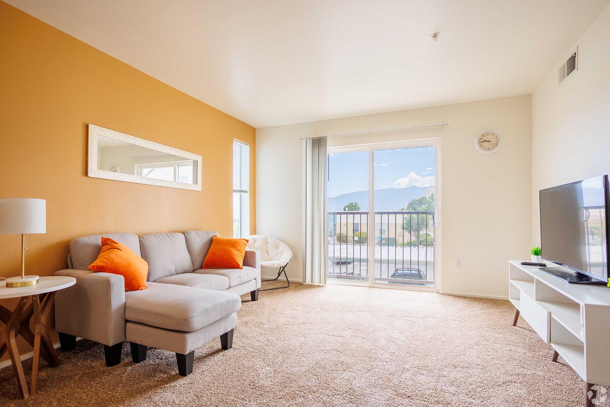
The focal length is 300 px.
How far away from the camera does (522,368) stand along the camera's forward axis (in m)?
2.05

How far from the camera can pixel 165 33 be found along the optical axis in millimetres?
2395

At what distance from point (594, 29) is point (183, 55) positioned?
3290 millimetres

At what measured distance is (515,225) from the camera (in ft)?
12.1

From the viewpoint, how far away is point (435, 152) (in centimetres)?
420

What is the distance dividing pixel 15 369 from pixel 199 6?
8.23 ft

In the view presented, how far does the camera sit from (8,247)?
6.82ft

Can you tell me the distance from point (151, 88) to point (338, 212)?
2.98m

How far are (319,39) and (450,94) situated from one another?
2.03 metres

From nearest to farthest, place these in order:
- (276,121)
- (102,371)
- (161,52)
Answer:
(102,371) < (161,52) < (276,121)

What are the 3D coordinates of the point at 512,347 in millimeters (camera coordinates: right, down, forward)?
(1633, 1134, 2381)

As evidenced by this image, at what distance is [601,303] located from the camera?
152 cm

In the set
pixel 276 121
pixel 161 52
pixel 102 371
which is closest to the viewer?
pixel 102 371

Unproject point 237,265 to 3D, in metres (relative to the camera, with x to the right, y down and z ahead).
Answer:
(-0.76, 0.70, 3.41)

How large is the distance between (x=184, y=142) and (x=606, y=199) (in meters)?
3.77

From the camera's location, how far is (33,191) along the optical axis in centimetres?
219

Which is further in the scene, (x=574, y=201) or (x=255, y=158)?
(x=255, y=158)

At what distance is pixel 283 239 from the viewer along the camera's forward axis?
15.9ft

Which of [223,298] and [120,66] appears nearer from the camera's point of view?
[223,298]

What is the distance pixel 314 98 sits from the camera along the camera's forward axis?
3.77 m

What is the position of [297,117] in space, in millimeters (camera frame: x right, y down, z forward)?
(-113, -1297, 4562)

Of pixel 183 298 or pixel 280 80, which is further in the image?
pixel 280 80

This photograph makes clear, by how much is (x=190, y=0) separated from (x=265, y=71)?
1079mm
